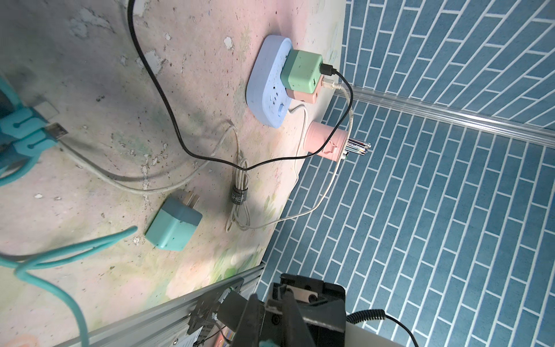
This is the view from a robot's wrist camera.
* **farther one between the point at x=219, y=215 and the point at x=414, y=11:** The point at x=414, y=11.
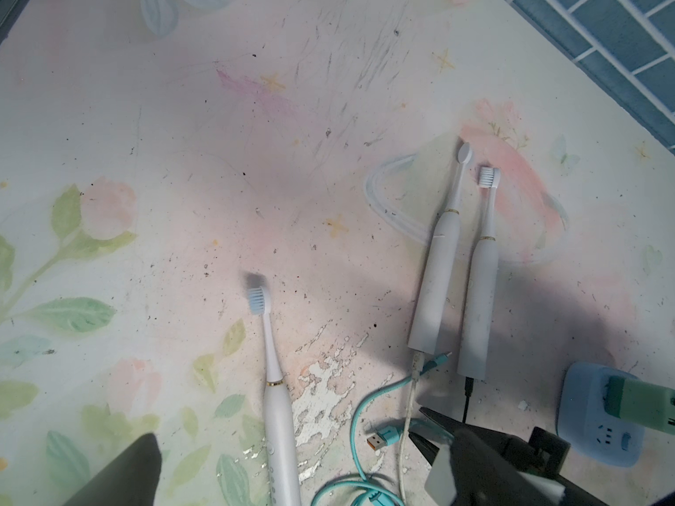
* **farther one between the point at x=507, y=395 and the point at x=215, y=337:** The point at x=507, y=395.
